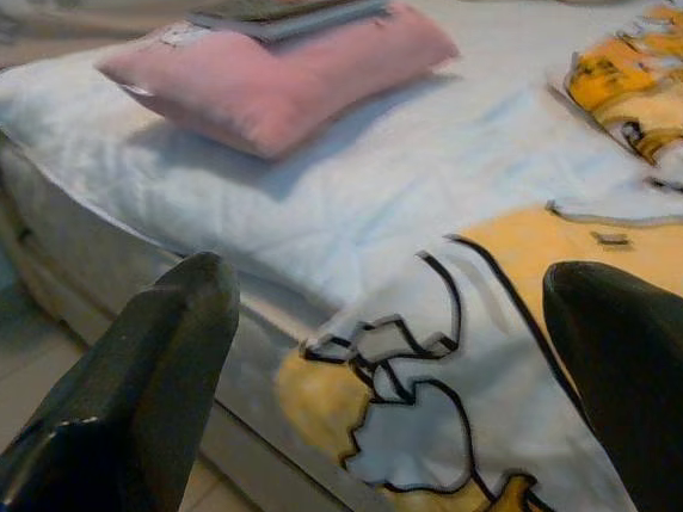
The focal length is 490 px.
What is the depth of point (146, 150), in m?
0.589
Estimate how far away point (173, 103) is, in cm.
49.1
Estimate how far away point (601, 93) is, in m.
0.510
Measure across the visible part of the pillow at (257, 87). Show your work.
Physical size ≈ 36.0 cm
Edges: (135, 98), (424, 73)
Size in the image = sqrt((424 - 135)^2 + (98 - 73)^2) = 290 px
